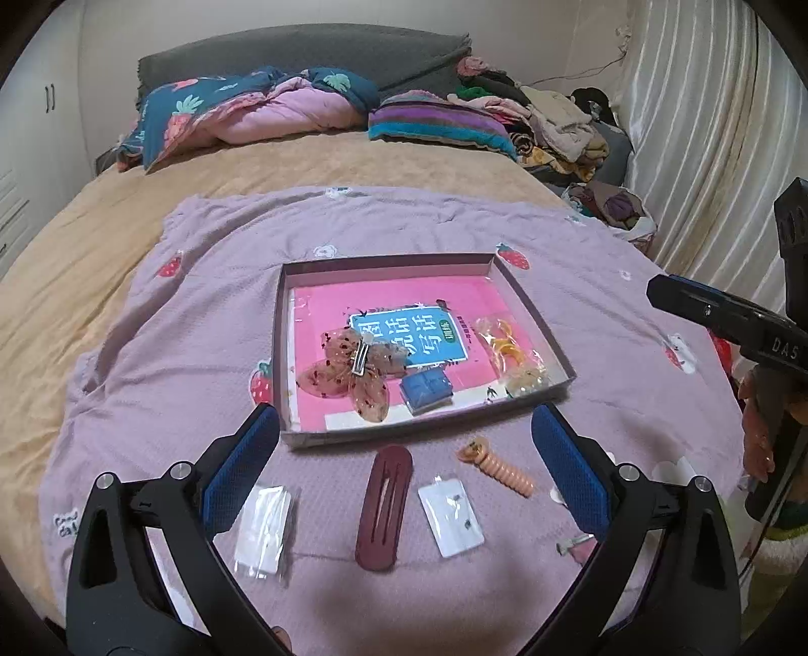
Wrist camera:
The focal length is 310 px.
Guess how far the white earring card at (451, 510) is from the lens. Tell me briefly.
Answer: I'd say 8.6 inches.
Planning a pinch grasp on the small blue box at (427, 391): how wide is it? Tell me briefly.
Answer: Roughly 1.9 inches.
Which of these is closer to the viewer: the maroon snap clip at (383, 504) or the shallow dark-rimmed tray at (283, 353)? Tell me briefly.
Answer: It looks like the maroon snap clip is nearer.
Which one's nearer, the peach spiral clip at (498, 463) or the sheer butterfly hair clip at (349, 373)? Tell me briefly.
Answer: The peach spiral clip is in front.
distance from the white earring card at (451, 510) to the maroon snap clip at (383, 504)? Tell me briefly.
Answer: approx 2.2 inches
Estimate depth: the pearl clip at (528, 379). Tell me briefly.
Answer: Somewhere near 12.0 inches.
